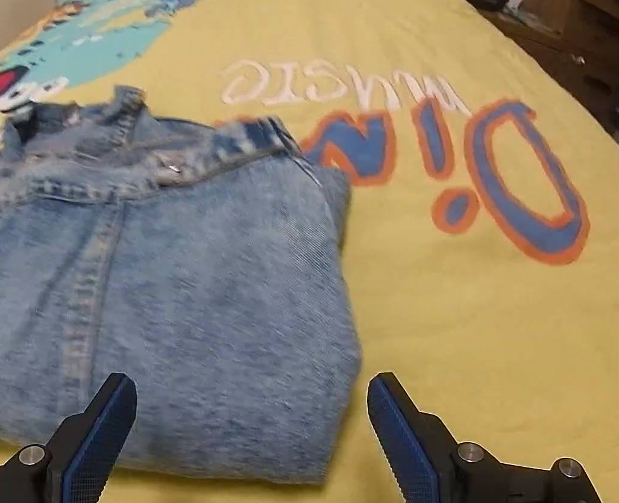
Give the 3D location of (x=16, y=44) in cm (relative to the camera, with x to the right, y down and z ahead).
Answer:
(-77.8, -60.9, 67.4)

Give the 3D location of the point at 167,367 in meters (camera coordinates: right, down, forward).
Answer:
(-0.056, 0.047, 0.137)

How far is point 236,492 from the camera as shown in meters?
0.137

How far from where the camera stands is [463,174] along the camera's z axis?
27.5cm

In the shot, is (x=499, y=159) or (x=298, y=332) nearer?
(x=298, y=332)

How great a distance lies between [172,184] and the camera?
0.236 meters

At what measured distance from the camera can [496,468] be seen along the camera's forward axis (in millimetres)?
66

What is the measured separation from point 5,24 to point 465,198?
178.4 centimetres

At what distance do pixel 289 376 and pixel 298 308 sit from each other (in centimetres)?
3.1

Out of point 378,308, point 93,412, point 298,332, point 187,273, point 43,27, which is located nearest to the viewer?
point 93,412

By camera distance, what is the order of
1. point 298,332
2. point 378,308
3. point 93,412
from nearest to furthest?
point 93,412 → point 298,332 → point 378,308

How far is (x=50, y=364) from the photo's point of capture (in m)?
0.131

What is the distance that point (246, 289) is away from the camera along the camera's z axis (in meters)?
0.167

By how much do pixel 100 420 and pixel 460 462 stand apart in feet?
0.291

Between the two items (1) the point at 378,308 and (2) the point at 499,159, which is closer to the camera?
(1) the point at 378,308

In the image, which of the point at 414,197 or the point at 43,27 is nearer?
the point at 414,197

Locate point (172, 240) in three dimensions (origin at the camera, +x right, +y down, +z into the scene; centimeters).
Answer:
(-7.7, -0.7, 20.0)

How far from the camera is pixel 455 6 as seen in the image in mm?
768

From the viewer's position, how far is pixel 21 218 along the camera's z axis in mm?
204

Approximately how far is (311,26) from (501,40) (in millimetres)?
410

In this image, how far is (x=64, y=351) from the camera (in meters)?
0.137

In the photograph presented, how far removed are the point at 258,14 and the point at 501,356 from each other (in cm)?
64.6

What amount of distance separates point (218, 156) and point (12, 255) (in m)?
0.155
